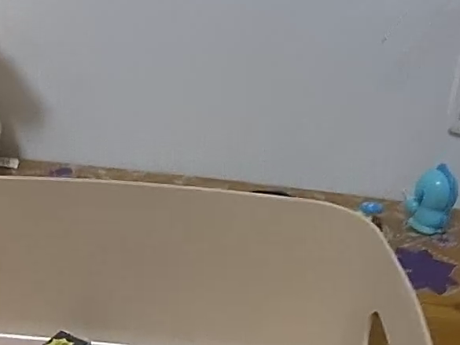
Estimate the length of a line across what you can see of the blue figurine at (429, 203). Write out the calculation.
Actual size ≈ 7.5 cm
Edges: (416, 231), (448, 167)
Apparent size = √((448 - 416)² + (231 - 167)²) = 72 px
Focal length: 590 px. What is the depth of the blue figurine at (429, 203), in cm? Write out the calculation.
Distance = focal length × actual size / apparent size = 590 × 7.5 / 72 = 61.5 cm
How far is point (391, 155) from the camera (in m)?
0.657
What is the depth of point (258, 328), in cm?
38.0
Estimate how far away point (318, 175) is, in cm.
67.5
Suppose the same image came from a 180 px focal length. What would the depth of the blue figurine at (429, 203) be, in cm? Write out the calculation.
Distance = focal length × actual size / apparent size = 180 × 7.5 / 72 = 18.8 cm
